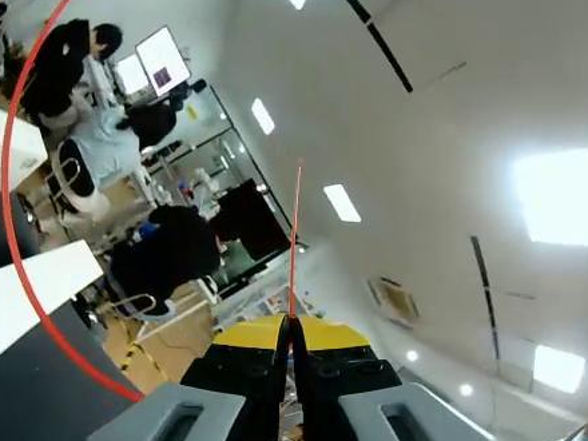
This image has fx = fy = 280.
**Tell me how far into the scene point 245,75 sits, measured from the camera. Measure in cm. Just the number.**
432.0

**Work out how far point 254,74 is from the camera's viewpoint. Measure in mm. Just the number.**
3979

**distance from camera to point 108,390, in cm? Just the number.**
31.8

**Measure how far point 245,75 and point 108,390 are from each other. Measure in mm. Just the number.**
4885

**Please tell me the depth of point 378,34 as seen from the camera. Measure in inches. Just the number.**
64.6

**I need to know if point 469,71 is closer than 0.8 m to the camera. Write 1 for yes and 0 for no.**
0

